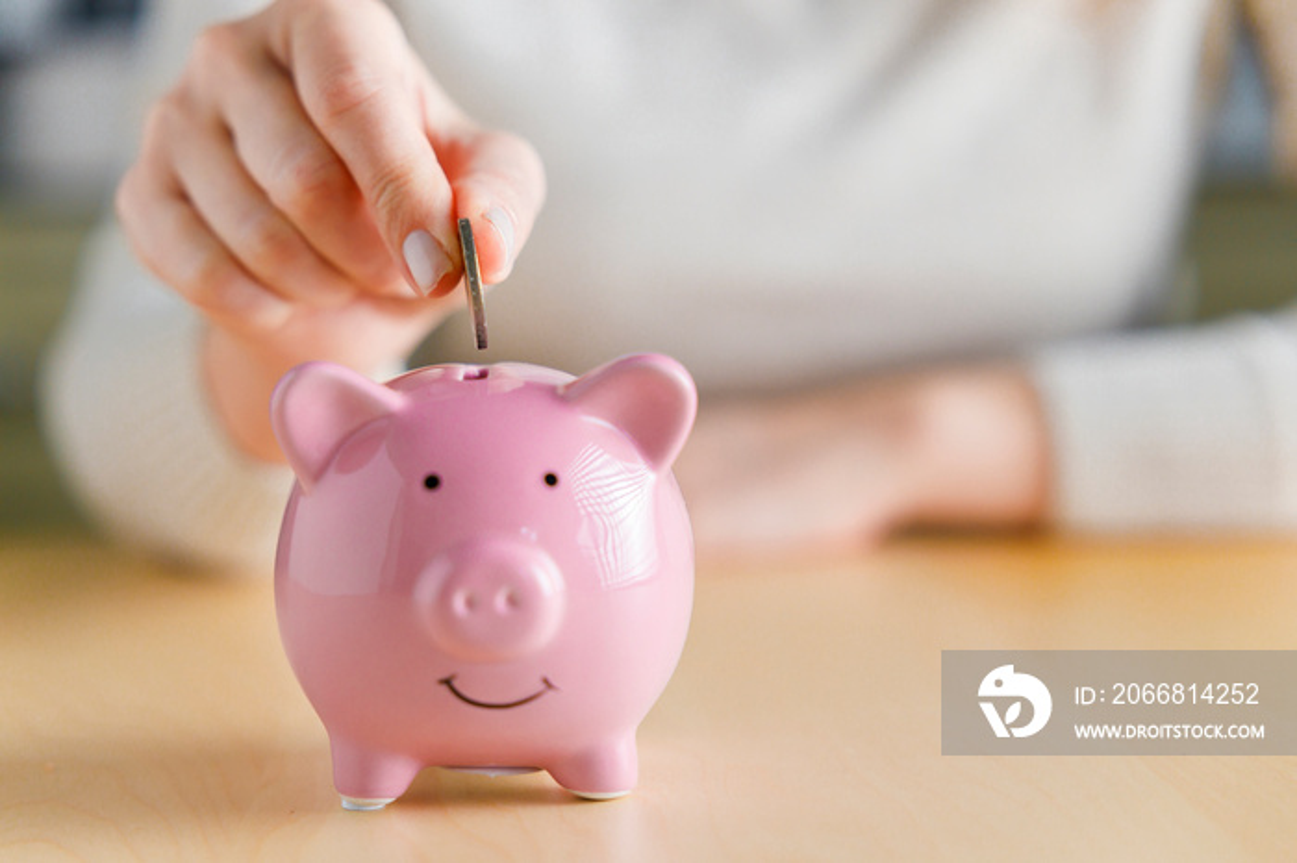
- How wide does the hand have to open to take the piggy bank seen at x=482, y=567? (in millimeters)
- It measures about 88mm.
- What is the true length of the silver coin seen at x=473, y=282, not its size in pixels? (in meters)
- Around 0.026m long.
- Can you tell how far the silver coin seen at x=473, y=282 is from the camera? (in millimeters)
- 396mm.
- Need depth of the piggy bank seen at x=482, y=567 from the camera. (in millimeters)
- About 370mm from the camera.
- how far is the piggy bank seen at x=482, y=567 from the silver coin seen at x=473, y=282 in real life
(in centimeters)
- Best guess: 6.1cm.
